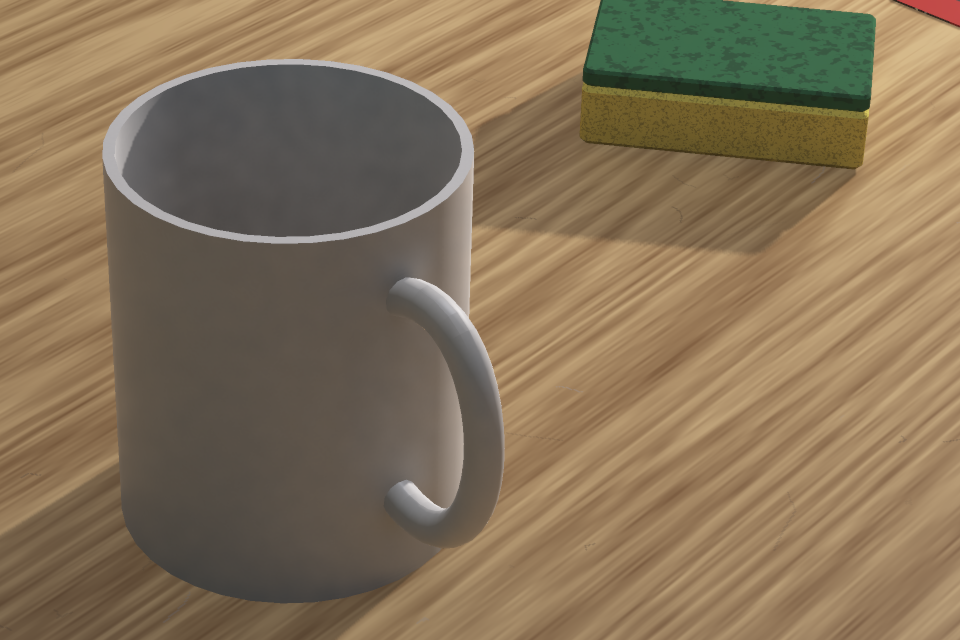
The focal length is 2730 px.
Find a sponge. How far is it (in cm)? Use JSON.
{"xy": [730, 80], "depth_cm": 87.9}
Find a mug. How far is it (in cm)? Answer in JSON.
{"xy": [300, 340], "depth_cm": 65.3}
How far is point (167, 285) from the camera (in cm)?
65.5
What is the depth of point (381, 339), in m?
0.661
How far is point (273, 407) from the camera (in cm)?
66.3
